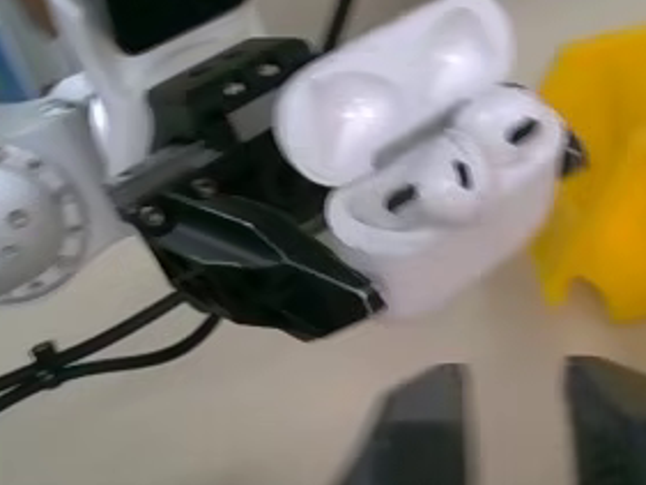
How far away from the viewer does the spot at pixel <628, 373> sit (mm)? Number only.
89

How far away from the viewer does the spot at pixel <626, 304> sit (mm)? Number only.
339

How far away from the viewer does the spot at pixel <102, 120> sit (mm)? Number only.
249

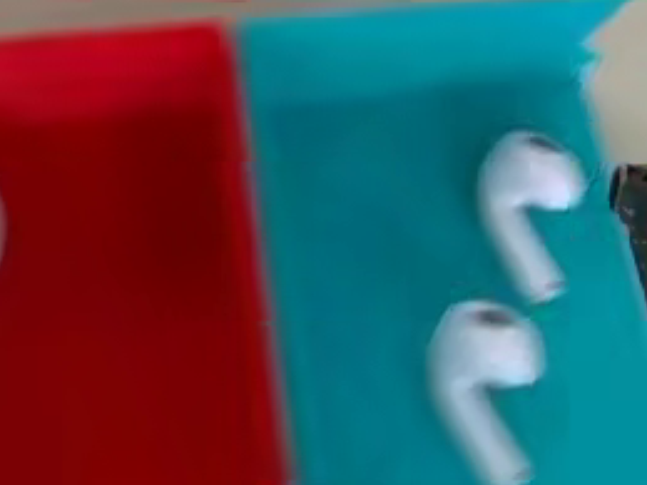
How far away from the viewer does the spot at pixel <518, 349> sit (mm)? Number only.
179

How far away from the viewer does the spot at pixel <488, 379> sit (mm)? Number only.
181

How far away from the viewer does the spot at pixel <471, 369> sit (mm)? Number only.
179

